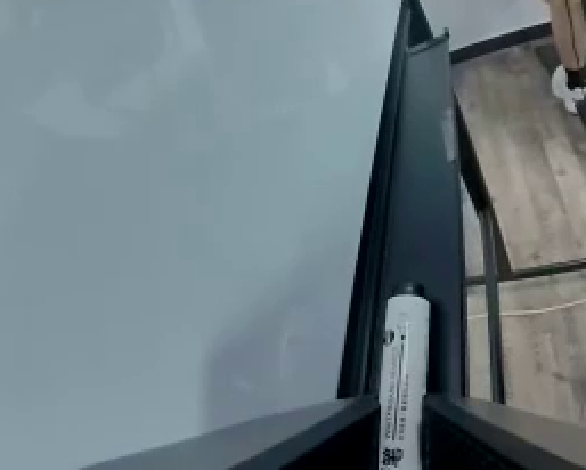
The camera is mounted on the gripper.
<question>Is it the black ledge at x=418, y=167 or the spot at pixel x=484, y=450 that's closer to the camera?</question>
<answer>the spot at pixel x=484, y=450</answer>
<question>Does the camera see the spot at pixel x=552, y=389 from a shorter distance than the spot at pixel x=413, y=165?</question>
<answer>no</answer>
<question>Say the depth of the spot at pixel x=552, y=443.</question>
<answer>5.8 centimeters</answer>
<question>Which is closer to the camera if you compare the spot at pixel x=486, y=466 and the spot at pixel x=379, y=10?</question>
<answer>the spot at pixel x=486, y=466</answer>
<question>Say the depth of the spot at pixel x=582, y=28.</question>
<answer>74.7 centimeters</answer>
